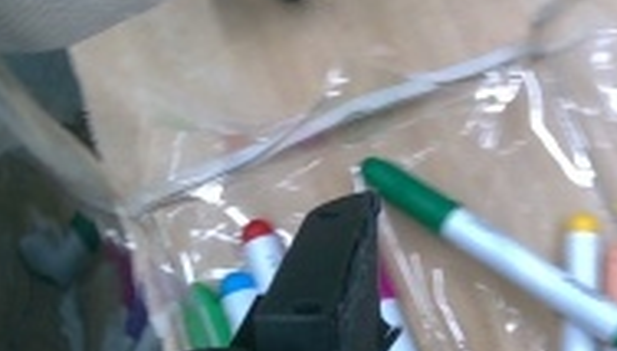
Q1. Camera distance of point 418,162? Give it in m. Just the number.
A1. 0.320

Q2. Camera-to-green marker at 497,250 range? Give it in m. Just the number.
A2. 0.284

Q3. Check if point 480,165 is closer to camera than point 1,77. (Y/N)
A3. N.

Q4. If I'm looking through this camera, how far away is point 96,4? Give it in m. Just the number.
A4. 0.180

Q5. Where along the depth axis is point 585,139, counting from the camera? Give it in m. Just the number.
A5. 0.313

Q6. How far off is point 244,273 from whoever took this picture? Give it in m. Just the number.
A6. 0.302

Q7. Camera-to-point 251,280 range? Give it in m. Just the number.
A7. 0.299

